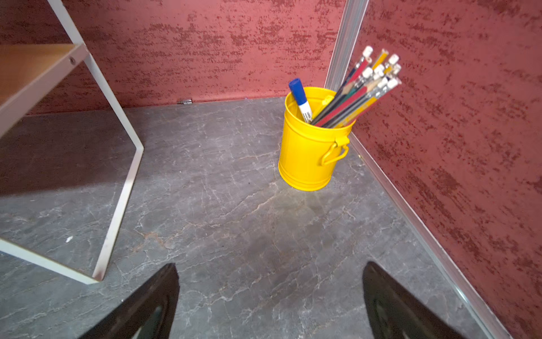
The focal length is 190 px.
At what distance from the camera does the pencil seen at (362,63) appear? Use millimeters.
182 millimetres
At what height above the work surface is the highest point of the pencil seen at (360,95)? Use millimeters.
169 millimetres
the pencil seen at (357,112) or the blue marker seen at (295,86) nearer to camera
the pencil
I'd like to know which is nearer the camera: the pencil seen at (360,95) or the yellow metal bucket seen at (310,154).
the pencil
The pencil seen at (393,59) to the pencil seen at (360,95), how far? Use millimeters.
47 millimetres
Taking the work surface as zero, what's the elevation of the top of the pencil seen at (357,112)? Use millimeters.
174 millimetres
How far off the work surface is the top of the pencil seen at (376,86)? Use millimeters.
174 millimetres
